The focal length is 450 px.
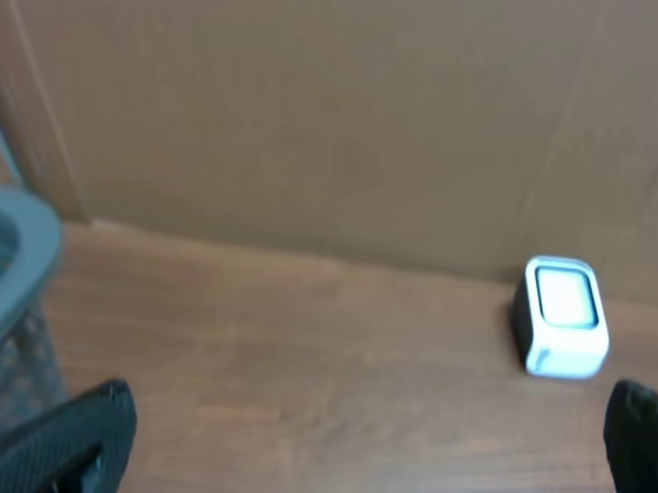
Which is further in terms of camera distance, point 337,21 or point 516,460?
point 337,21

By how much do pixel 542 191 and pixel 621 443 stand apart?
52.9 cm

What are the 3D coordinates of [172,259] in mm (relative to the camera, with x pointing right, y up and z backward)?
(-220, -19, -648)

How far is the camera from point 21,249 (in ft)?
0.78

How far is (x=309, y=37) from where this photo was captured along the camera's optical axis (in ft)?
1.60

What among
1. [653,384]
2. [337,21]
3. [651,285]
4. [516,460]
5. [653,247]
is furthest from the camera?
[651,285]

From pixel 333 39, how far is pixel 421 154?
0.17 m

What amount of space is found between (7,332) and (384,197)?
0.46 meters

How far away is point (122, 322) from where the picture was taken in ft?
1.82

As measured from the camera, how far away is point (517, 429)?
464mm

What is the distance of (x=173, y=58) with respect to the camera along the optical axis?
0.54 metres

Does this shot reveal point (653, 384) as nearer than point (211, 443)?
No

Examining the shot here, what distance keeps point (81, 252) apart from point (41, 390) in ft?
1.39

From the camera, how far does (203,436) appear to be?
446mm

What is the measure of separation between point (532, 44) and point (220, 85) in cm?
35.7

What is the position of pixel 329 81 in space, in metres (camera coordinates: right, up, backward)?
(0.002, 0.191, -0.515)

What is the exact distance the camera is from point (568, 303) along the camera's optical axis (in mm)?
510

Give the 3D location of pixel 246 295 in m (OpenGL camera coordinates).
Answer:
(-0.109, -0.065, -0.601)

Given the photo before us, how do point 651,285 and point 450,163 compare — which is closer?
point 450,163

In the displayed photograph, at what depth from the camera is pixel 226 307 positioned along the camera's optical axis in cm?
58.2

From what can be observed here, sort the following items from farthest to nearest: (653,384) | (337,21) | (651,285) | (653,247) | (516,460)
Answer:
(651,285) → (653,247) → (653,384) → (337,21) → (516,460)

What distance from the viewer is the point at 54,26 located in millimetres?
540

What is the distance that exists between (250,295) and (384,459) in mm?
272
